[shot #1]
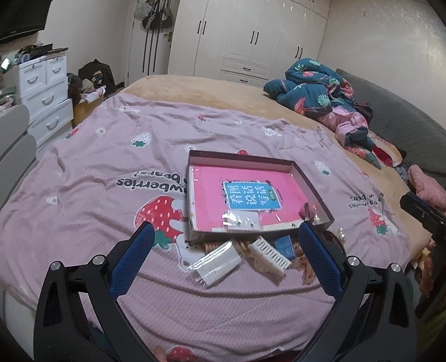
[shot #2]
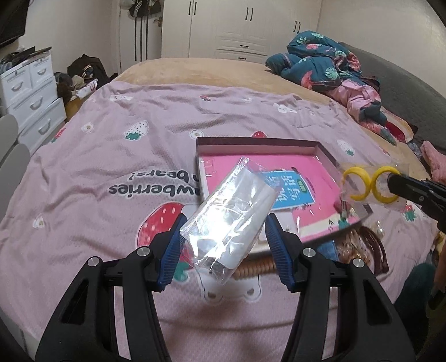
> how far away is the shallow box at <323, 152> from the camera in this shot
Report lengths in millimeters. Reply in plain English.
The depth is 378 mm.
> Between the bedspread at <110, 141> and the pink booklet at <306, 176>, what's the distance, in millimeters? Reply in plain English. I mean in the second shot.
427 mm
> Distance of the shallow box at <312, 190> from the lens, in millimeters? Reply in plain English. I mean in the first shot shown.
The camera is 410 mm from the shallow box at <312, 190>.
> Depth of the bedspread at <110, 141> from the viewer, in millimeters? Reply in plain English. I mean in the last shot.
Approximately 324 mm.
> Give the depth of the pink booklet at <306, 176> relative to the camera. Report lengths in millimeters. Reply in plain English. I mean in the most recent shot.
About 343 mm from the camera.
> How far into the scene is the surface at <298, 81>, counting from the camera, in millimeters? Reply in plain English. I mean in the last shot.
The depth is 1042 mm.
